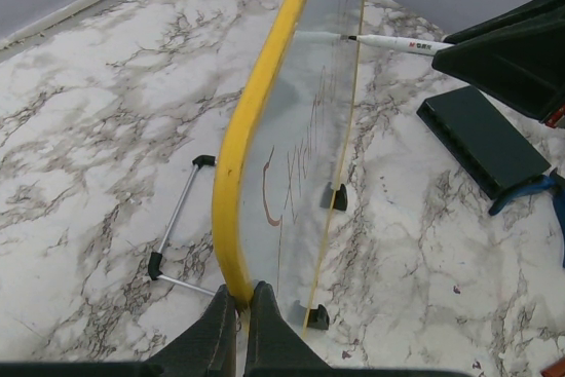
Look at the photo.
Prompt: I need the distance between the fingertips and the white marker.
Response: Around 238 mm

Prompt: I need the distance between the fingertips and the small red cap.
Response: Around 407 mm

